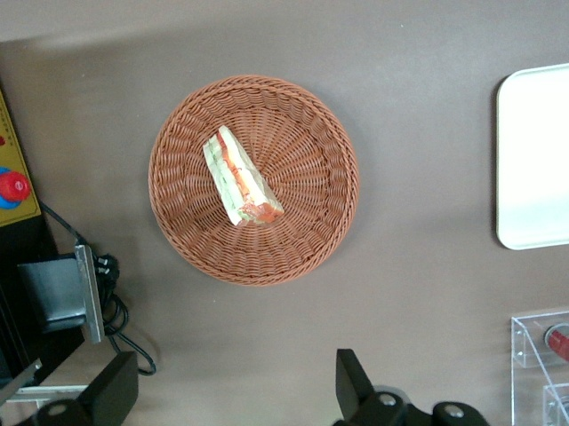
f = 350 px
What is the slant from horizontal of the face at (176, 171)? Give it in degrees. 53
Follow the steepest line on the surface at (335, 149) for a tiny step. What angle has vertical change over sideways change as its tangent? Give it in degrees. 65
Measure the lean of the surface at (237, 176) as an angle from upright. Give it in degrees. 50
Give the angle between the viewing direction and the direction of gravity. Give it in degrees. 13
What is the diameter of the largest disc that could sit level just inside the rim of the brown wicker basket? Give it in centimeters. 27.5
